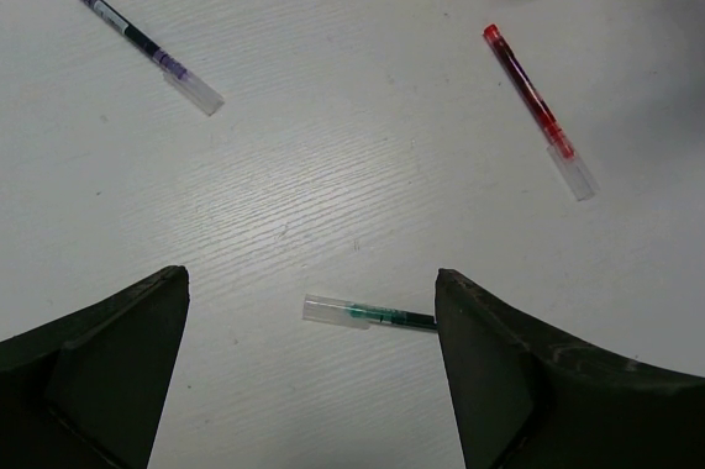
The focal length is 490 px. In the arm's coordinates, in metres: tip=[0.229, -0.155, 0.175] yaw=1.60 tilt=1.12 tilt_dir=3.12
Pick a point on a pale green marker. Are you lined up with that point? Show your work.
Pale green marker: at (329, 311)
Where the gripper would land if it went straight down: (293, 310)
Offset right in the picture ≈ 0.023 m
Offset up in the picture ≈ -0.001 m
Picture right, in the arm's axes = (cos(yaw), sin(yaw)) = (cos(1.60), sin(1.60)) = (-0.029, 1.000)
Picture up, in the arm's axes = (-sin(yaw), cos(yaw)) = (-1.000, -0.029)
Move = offset right * picture right + offset up * picture up = 0.023 * (-0.029, 1.000) + (-0.001) * (-1.000, -0.029) = (0.000, 0.023) m
New position = tip + move = (0.229, -0.155) + (0.000, 0.023) = (0.229, -0.132) m
Distance to move = sqrt(0.000^2 + 0.023^2) = 0.023 m
Lined up (within 0.02 m)? 0.023 >= 0.02, so no
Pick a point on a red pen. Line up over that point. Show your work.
Red pen: at (562, 151)
Where the gripper would land if it went straight down: (293, 310)
Offset right in the picture ≈ 0.188 m
Offset up in the picture ≈ 0.113 m
Picture right, in the arm's axes = (cos(yaw), sin(yaw)) = (cos(1.60), sin(1.60)) = (-0.029, 1.000)
Picture up, in the arm's axes = (-sin(yaw), cos(yaw)) = (-1.000, -0.029)
Move = offset right * picture right + offset up * picture up = 0.188 * (-0.029, 1.000) + 0.113 * (-1.000, -0.029) = (-0.118, 0.185) m
New position = tip + move = (0.229, -0.155) + (-0.118, 0.185) = (0.111, 0.030) m
Distance to move = sqrt((-0.118)^2 + 0.185^2) = 0.219 m
Already lined up (within 0.02 m)? 0.219 >= 0.02, so no
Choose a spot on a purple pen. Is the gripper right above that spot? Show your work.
Purple pen: at (178, 74)
Where the gripper would land if it went straight down: (293, 310)
Offset right in the picture ≈ -0.082 m
Offset up in the picture ≈ 0.159 m
Picture right, in the arm's axes = (cos(yaw), sin(yaw)) = (cos(1.60), sin(1.60)) = (-0.029, 1.000)
Picture up, in the arm's axes = (-sin(yaw), cos(yaw)) = (-1.000, -0.029)
Move = offset right * picture right + offset up * picture up = -0.082 * (-0.029, 1.000) + 0.159 * (-1.000, -0.029) = (-0.157, -0.087) m
New position = tip + move = (0.229, -0.155) + (-0.157, -0.087) = (0.072, -0.242) m
Distance to move = sqrt((-0.157)^2 + (-0.087)^2) = 0.179 m
Lined up (within 0.02 m)? 0.179 >= 0.02, so no
